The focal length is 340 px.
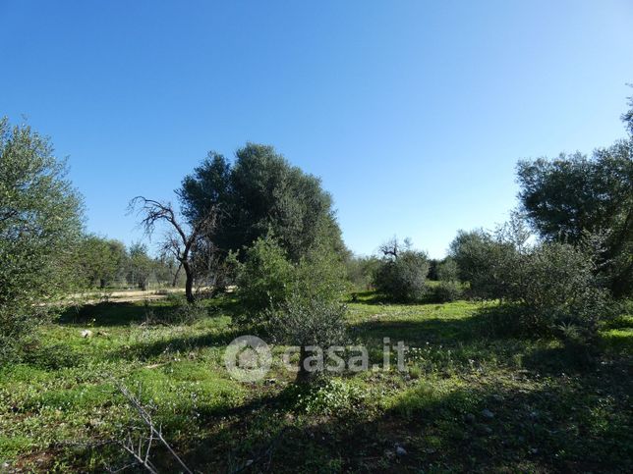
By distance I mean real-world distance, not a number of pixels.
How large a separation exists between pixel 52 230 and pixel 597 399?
1254 centimetres

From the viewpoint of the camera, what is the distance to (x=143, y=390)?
621 centimetres

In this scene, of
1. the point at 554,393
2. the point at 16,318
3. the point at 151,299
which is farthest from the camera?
the point at 151,299

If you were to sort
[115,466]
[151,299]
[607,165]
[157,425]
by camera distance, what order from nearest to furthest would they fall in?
1. [115,466]
2. [157,425]
3. [607,165]
4. [151,299]

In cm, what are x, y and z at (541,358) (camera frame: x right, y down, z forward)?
(558, 303, 835)

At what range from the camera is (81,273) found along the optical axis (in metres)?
13.0

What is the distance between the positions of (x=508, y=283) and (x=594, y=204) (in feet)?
29.6

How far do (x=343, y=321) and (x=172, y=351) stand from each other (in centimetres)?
557

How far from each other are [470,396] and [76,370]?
8.37 m

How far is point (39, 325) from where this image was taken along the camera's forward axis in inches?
318

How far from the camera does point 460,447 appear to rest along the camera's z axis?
453 cm

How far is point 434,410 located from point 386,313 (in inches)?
491

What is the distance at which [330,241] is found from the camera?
2628cm

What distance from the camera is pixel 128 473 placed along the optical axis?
13.5 ft

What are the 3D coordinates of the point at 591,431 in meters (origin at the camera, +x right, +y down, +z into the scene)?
(4.03, 2.86, 4.93)

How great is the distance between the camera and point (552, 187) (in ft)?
55.7

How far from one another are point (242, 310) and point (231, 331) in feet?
2.71

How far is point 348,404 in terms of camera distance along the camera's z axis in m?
5.69

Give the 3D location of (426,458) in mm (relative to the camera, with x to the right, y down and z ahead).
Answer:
(1399, 2836, 4289)

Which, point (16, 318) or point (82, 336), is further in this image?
point (82, 336)

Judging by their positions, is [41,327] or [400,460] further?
[41,327]

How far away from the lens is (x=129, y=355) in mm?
9164

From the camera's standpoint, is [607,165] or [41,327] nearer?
[41,327]
